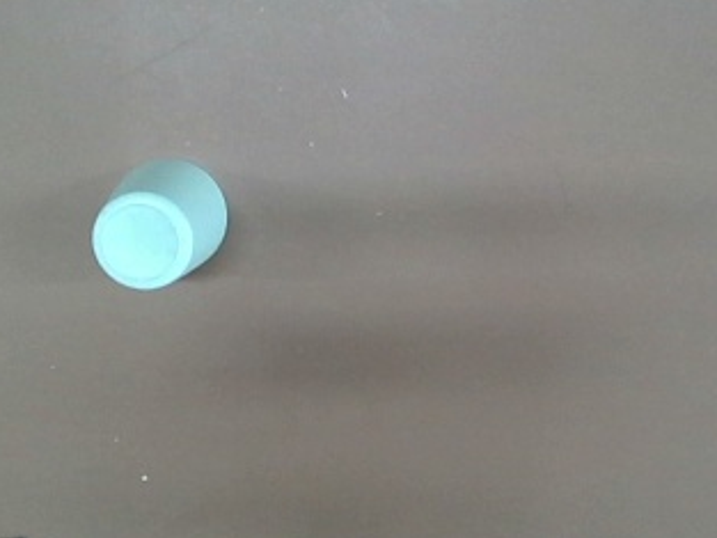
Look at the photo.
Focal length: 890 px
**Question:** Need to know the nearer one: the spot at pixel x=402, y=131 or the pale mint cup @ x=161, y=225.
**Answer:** pale mint cup @ x=161, y=225

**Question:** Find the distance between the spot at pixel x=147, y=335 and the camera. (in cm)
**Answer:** 59.6

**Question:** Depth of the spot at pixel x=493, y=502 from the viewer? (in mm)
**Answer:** 625

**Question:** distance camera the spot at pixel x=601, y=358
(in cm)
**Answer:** 60.0

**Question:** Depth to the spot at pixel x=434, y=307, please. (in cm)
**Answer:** 59.1

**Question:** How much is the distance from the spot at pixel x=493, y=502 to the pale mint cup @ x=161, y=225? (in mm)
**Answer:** 308

